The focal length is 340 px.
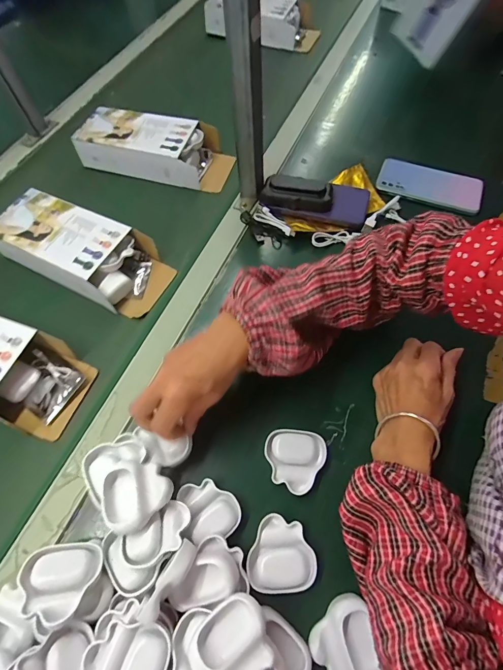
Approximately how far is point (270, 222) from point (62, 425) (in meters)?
0.387

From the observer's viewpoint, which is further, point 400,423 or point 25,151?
point 25,151

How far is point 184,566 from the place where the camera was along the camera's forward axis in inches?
11.41

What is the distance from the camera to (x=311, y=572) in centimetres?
31.7

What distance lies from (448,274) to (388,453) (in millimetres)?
181

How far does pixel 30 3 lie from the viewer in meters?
1.004

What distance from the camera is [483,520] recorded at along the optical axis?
266 mm

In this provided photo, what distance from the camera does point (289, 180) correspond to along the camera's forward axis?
51.6 cm

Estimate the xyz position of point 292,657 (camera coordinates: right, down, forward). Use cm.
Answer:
(3.5, 27.5, 29.0)

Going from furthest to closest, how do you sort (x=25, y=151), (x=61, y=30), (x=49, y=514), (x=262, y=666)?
(x=61, y=30), (x=25, y=151), (x=49, y=514), (x=262, y=666)

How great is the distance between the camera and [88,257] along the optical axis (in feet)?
1.458

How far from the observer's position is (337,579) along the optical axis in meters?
0.332

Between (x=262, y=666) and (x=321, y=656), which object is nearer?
(x=262, y=666)

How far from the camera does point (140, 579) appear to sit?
12.00 inches

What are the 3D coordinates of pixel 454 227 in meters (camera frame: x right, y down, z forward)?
(0.185, -0.098, 0.310)

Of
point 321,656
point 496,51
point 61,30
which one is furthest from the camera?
point 61,30

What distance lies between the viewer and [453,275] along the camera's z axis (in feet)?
0.933

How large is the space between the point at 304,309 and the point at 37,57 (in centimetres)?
110.5

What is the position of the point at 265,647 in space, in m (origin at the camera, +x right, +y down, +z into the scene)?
(0.011, 0.243, 0.264)

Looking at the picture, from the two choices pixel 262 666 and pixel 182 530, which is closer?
pixel 262 666

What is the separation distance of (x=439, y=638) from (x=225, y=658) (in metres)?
0.157

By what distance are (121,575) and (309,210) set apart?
49.5 centimetres

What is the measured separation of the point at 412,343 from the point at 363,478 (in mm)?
168
